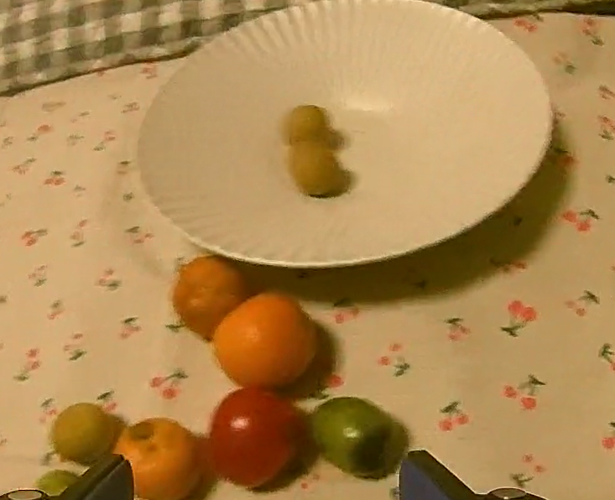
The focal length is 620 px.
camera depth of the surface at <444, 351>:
25 cm
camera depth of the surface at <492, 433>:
23 cm
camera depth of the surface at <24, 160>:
40 cm
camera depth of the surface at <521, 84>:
30 cm
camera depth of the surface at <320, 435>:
22 cm
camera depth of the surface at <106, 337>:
29 cm
